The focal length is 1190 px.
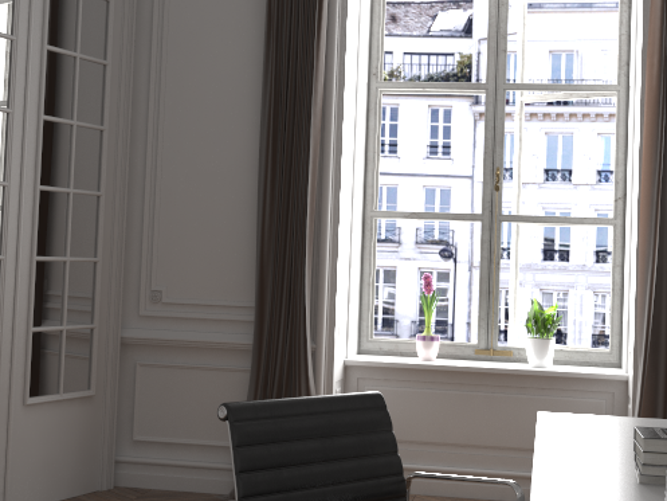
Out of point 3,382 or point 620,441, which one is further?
point 3,382

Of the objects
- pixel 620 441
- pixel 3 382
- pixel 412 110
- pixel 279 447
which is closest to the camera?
pixel 279 447

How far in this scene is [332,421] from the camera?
2.64 meters

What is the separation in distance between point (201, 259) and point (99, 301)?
1.85ft

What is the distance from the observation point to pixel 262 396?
19.7 ft

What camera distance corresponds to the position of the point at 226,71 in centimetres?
619

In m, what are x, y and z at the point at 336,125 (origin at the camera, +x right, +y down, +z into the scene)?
(0.01, -0.64, 6.06)

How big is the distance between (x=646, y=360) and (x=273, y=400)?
3464mm

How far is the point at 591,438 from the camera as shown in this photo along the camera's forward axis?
11.1 ft

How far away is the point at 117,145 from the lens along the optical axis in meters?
6.10

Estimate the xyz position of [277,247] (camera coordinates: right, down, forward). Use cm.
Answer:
(-29, -2, 604)

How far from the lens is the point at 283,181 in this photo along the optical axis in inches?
237

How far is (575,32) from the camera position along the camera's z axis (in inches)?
368

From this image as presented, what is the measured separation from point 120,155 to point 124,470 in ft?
5.37

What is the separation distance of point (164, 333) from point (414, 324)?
3.65 metres

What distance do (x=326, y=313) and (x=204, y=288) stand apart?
0.67 metres

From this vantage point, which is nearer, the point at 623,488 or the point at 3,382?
the point at 623,488

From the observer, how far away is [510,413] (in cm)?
625

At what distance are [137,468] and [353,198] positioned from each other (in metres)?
1.81

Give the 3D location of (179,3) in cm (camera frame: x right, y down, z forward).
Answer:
(-82, -131, 624)

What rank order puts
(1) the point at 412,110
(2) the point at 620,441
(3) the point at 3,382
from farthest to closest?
(1) the point at 412,110 > (3) the point at 3,382 > (2) the point at 620,441

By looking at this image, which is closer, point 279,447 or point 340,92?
point 279,447

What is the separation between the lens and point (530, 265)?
9393 millimetres
